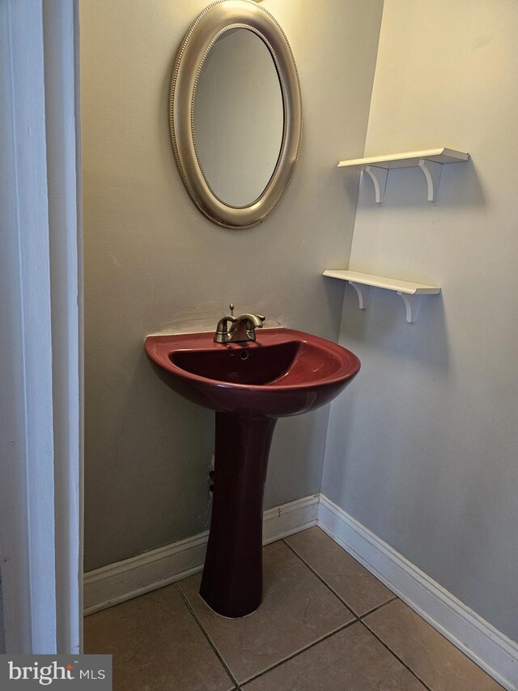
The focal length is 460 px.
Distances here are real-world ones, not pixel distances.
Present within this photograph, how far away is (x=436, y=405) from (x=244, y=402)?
694 mm

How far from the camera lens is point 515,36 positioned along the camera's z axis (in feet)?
3.85

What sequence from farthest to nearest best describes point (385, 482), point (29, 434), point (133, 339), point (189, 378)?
point (385, 482)
point (133, 339)
point (189, 378)
point (29, 434)

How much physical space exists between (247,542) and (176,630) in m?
0.33

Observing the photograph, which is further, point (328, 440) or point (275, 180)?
point (328, 440)

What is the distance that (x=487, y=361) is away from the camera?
1302mm

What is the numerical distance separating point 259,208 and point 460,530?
1151 mm

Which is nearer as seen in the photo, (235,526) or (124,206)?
(124,206)

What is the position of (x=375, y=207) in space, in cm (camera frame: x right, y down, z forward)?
(40, -47, 160)

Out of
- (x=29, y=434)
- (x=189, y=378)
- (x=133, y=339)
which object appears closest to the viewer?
(x=29, y=434)

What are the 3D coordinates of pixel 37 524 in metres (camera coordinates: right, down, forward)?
(-0.35, 0.28, 0.73)

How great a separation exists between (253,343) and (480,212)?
0.74 metres

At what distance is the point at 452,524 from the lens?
1.43 m

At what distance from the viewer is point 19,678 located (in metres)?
0.75

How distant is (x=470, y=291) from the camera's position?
1.33m

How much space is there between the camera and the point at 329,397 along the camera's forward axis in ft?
3.80

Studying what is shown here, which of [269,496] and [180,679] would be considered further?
[269,496]

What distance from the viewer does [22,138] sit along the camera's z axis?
60cm

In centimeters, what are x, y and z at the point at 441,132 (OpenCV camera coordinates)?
(54, -62, 136)

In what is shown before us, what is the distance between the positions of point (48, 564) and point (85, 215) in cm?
79

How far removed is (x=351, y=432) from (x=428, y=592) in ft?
1.87

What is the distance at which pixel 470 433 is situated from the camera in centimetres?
136

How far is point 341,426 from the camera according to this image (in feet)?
5.93
